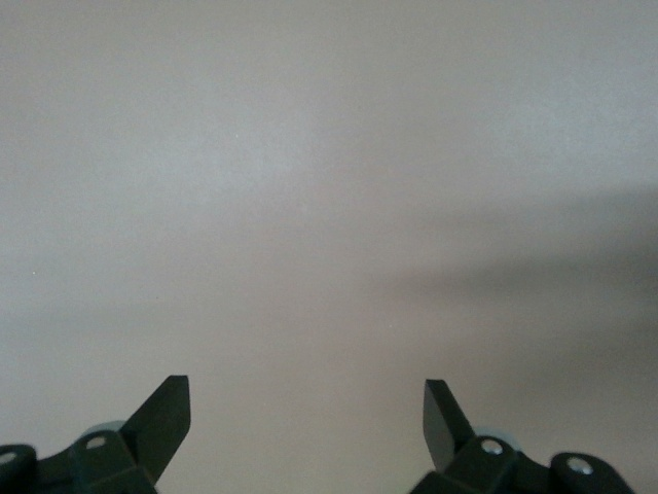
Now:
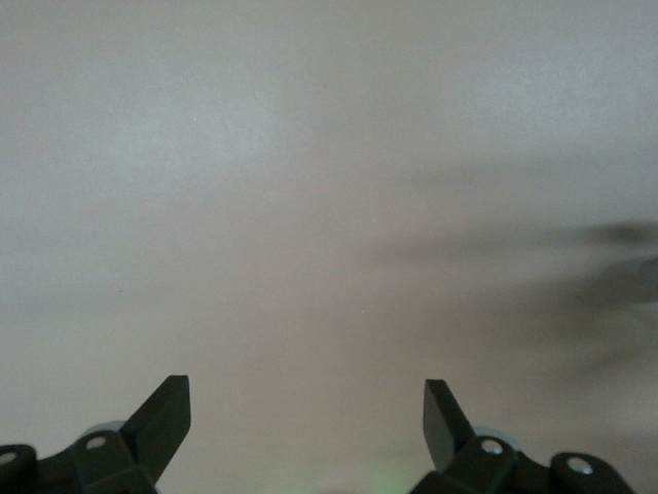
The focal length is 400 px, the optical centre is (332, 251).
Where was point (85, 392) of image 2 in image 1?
[116, 397]
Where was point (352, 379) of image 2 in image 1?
[378, 394]
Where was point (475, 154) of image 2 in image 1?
[504, 173]
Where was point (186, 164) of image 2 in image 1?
[226, 177]
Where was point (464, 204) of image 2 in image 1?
[492, 221]
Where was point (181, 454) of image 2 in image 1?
[204, 465]
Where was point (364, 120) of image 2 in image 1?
[396, 139]
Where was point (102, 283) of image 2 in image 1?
[140, 289]
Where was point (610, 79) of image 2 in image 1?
[638, 102]
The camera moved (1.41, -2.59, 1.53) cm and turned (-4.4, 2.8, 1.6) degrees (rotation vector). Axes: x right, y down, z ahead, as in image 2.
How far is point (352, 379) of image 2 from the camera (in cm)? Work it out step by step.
Match in image 1: (378, 394)
Lens distortion: small
With the camera's turn undone = (378, 394) rotated by (4.4, -2.8, -1.6) degrees = (361, 359)
Disparity in y = 359 - 379 = -20 px
Pixels from centre = 359 - 251 = 108 px
Depth = (focal length * move down - pixels from centre * move ahead) / disparity = (400 * (-2.59) - 108 * 1.53) / (-20) = (-1036 - 165.24) / (-20) = -1201.24 / (-20) = 60.1 cm
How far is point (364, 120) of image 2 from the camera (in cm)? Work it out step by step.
Match in image 1: (396, 139)
Lens distortion: small
With the camera's turn undone = (396, 139) rotated by (4.4, -2.8, -1.6) degrees = (374, 104)
Disparity in y = 104 - 120 = -16 px
Pixels from centre = 104 - 251 = -147 px
Depth = (focal length * move down - pixels from centre * move ahead) / disparity = (400 * (-2.59) - (-147) * 1.53) / (-16) = (-1036 - (-224.91)) / (-16) = -811.09 / (-16) = 50.7 cm
